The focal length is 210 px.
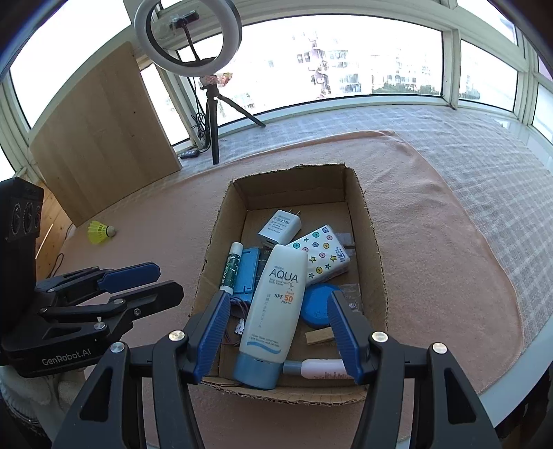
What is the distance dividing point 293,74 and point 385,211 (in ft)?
1.620

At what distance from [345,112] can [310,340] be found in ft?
1.897

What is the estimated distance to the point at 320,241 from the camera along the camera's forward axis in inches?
9.16

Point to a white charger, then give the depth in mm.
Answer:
(280, 226), 262 mm

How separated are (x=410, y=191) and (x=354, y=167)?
0.362 feet

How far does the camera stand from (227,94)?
506 mm

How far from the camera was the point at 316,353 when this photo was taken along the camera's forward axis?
189mm

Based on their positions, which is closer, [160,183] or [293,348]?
[293,348]

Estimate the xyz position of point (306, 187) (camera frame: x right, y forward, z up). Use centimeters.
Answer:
(4.1, 29.2, 7.5)

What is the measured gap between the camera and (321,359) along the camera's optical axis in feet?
0.565

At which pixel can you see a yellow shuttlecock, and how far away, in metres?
[100,231], 0.396 metres

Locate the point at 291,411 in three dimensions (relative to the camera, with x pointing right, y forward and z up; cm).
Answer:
(1.5, 16.3, -17.1)

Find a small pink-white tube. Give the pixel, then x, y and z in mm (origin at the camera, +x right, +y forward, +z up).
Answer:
(321, 368), at (40, 165, -116)

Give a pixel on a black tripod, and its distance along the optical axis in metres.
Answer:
(213,113), 0.415 metres

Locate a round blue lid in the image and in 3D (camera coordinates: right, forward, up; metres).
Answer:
(316, 304), at (0.040, 0.205, -0.065)

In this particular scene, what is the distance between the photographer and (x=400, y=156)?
0.340 meters

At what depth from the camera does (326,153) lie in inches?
15.28

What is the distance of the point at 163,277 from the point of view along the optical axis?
30.2cm

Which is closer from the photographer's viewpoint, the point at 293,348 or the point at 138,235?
the point at 293,348

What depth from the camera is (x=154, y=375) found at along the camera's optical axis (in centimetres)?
5.2

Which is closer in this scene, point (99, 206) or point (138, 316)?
point (138, 316)

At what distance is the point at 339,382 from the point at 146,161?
2.046ft

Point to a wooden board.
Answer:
(104, 137)
